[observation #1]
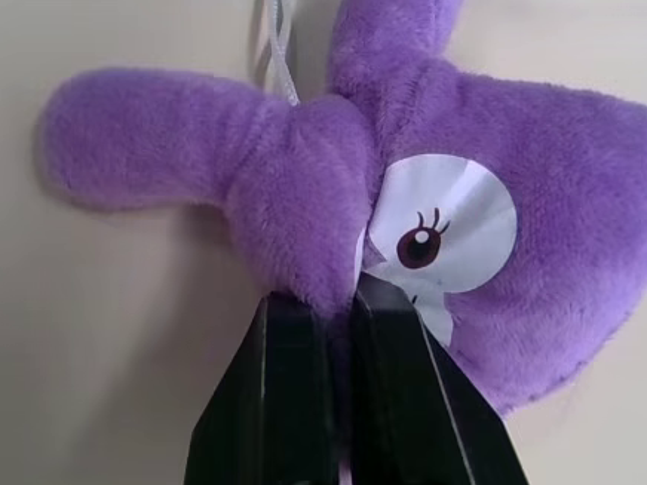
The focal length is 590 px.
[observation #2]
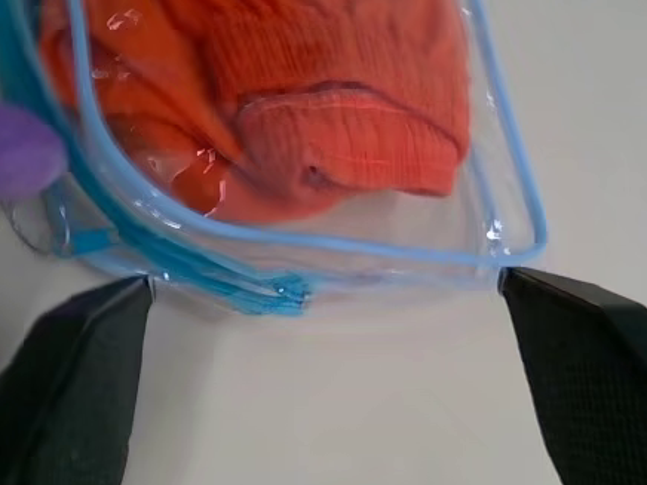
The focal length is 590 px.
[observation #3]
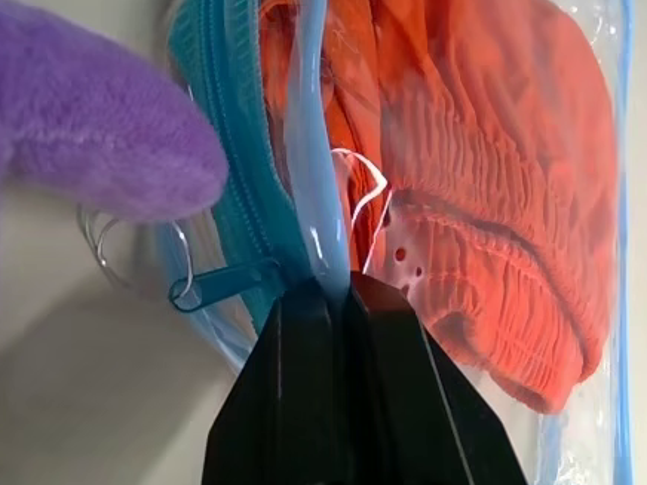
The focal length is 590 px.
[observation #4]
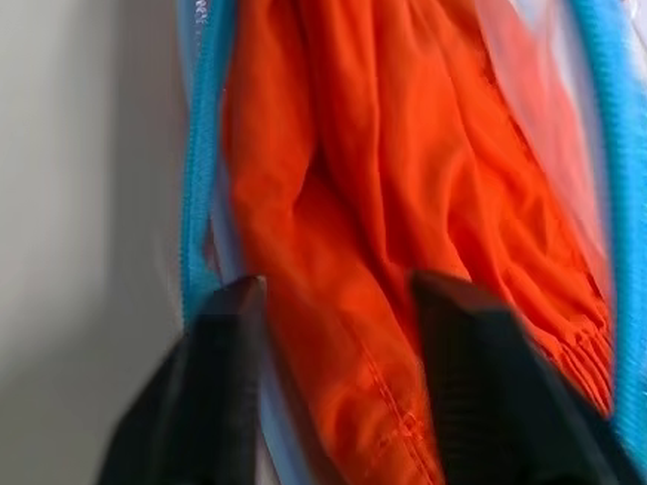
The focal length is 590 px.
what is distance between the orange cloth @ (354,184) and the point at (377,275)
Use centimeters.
2.0

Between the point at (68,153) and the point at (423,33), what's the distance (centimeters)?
9.4

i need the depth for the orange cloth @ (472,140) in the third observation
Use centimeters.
14.7

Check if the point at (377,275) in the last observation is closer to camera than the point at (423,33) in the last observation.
Yep

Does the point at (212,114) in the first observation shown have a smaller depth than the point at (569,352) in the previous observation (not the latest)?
Yep

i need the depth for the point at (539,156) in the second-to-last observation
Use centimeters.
16.7

